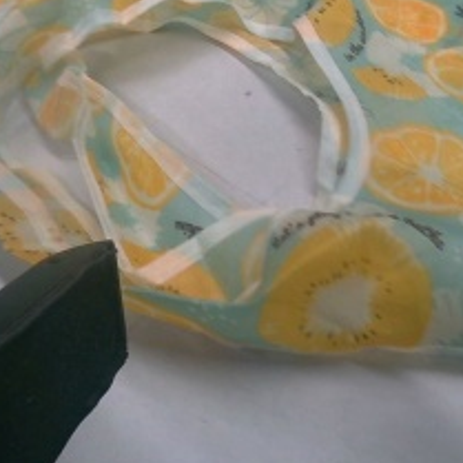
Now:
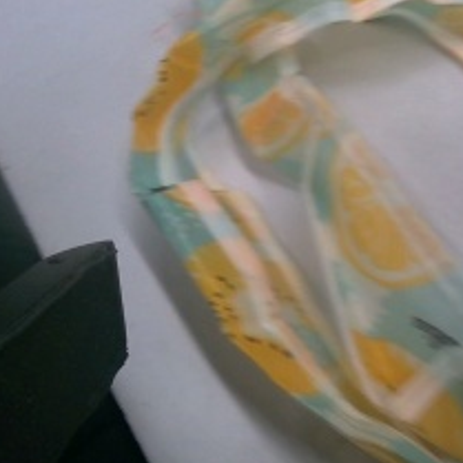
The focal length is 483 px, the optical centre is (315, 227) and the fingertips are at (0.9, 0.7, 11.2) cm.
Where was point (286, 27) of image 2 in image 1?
[66, 36]
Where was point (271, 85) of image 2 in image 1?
[55, 80]
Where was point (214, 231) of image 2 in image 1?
[1, 185]
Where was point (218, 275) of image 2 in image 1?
[1, 213]
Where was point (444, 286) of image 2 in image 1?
[187, 190]
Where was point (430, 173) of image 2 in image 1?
[203, 130]
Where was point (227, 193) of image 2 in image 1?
[27, 171]
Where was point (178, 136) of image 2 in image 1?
out of view
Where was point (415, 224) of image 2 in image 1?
[163, 153]
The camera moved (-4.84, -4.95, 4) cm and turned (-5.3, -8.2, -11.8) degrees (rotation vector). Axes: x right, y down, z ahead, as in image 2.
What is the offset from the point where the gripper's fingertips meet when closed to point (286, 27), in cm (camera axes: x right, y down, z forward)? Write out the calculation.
Match in image 1: (66, 36)
Lens distortion: small
With the camera's turn undone = (66, 36) rotated by (5.3, 8.2, 11.8) degrees = (186, -45)
Parallax in x = 186 - 286 = -100 px
Pixels from centre = 186 - 315 = -129 px
Depth = (focal length * move right - pixels from centre * move ahead) / parallax = (483 * (-4.84) - (-129) * 4) / (-100) = (-2337.72 - (-516)) / (-100) = -1821.72 / (-100) = 18.2 cm
Right of the camera = (x - centre x) * depth / focal length = (286 - 315) * 18.2 / 483 = -1.1 cm
Down from the camera = (y - centre y) * depth / focal length = (27 - 227) * 18.2 / 483 = -7.5 cm
Offset = (right, down, depth) - fingertips = (-1.1, -7.5, 18.2) - (0.9, 0.7, 11.2) = (-2.0, -8.2, 7.0) cm
Between the fingers? no
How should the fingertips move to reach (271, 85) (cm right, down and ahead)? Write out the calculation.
Match in image 1: (55, 80)
Lens distortion: small
With the camera's turn undone = (55, 80) rotated by (5.3, 8.2, 11.8) degrees = (169, -2)
Parallax in x = 169 - 271 = -102 px
Pixels from centre = 169 - 315 = -146 px
Depth = (focal length * move right - pixels from centre * move ahead) / parallax = (483 * (-4.84) - (-146) * 4) / (-102) = (-2337.72 - (-584)) / (-102) = -1753.72 / (-102) = 17.2 cm
Right of the camera = (x - centre x) * depth / focal length = (271 - 315) * 17.2 / 483 = -1.6 cm
Down from the camera = (y - centre y) * depth / focal length = (85 - 227) * 17.2 / 483 = -5.1 cm
Offset = (right, down, depth) - fingertips = (-1.6, -5.1, 17.2) - (0.9, 0.7, 11.2) = (-2.5, -5.8, 6.0) cm
Between the fingers? no
